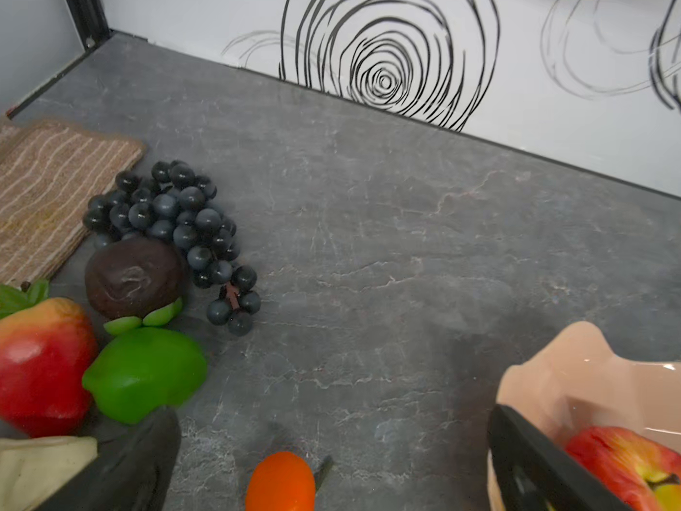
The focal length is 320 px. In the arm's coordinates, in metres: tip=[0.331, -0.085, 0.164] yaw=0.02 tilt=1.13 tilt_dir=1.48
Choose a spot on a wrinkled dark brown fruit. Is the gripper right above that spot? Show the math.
Wrinkled dark brown fruit: at (132, 278)
Spot straight below the gripper: (283, 463)
Offset right in the picture ~ -0.109 m
Offset up in the picture ~ 0.093 m
Picture right, in the arm's axes = (cos(yaw), sin(yaw)) = (cos(0.02), sin(0.02)) = (1.000, 0.020)
Picture up, in the arm's axes = (-sin(yaw), cos(yaw)) = (-0.020, 1.000)
Move = offset right * picture right + offset up * picture up = -0.109 * (1.000, 0.020) + 0.093 * (-0.020, 1.000) = (-0.111, 0.091) m
Goal = tip + move = (0.331, -0.085) + (-0.111, 0.091) = (0.220, 0.006) m
Length of the move = sqrt((-0.111)**2 + 0.091**2) = 0.144 m
Lined up (within 0.02 m)? 0.144 >= 0.02, so no
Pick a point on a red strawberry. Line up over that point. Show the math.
Red strawberry: at (32, 361)
Spot straight below the gripper: (283, 463)
Offset right in the picture ~ -0.147 m
Offset up in the picture ~ 0.043 m
Picture right, in the arm's axes = (cos(yaw), sin(yaw)) = (cos(0.02), sin(0.02)) = (1.000, 0.020)
Picture up, in the arm's axes = (-sin(yaw), cos(yaw)) = (-0.020, 1.000)
Move = offset right * picture right + offset up * picture up = -0.147 * (1.000, 0.020) + 0.043 * (-0.020, 1.000) = (-0.148, 0.040) m
Goal = tip + move = (0.331, -0.085) + (-0.148, 0.040) = (0.183, -0.045) m
Length of the move = sqrt((-0.148)**2 + 0.040**2) = 0.153 m
Lined up already (within 0.02 m)? 0.153 >= 0.02, so no
